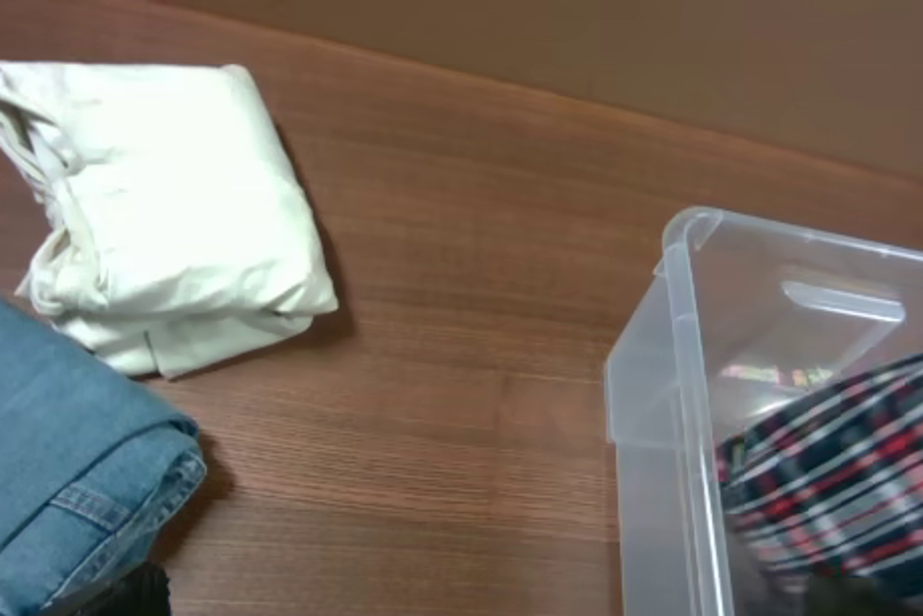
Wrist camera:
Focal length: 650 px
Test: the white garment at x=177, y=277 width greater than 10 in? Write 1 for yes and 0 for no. 0
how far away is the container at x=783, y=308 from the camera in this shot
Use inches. 15.8 in.
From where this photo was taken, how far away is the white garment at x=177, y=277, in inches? 13.3 in.
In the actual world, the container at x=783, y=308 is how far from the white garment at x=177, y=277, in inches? Best guess: 13.8 in.
